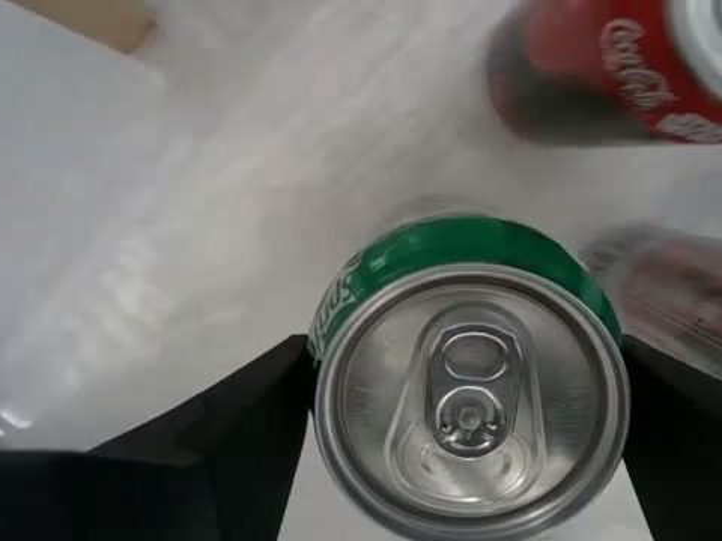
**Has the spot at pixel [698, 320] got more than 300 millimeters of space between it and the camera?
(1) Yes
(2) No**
2

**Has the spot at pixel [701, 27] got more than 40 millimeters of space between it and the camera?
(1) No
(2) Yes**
2

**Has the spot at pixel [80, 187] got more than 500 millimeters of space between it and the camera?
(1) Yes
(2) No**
2

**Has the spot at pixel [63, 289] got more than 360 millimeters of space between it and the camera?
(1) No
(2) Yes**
1

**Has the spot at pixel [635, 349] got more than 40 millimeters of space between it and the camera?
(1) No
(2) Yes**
2

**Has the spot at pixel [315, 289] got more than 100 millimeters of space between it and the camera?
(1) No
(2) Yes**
2

